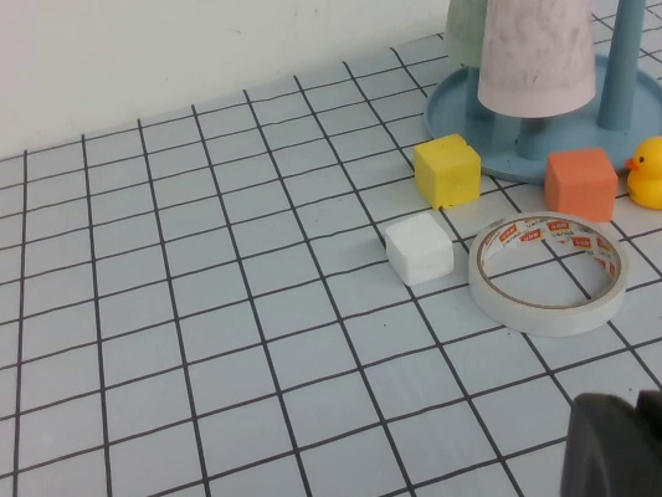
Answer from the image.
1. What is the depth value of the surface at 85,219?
547 millimeters
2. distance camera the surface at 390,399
401 millimeters
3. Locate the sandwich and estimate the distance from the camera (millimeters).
Not in frame
